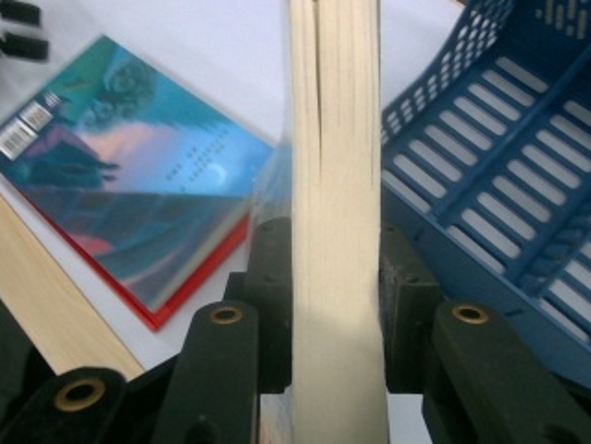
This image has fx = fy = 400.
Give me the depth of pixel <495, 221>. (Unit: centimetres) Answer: 36.8
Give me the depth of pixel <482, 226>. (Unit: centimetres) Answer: 36.7
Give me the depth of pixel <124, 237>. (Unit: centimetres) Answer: 33.1
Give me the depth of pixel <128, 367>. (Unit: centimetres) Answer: 34.7
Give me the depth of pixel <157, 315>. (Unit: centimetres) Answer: 34.1
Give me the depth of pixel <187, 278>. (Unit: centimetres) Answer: 35.1
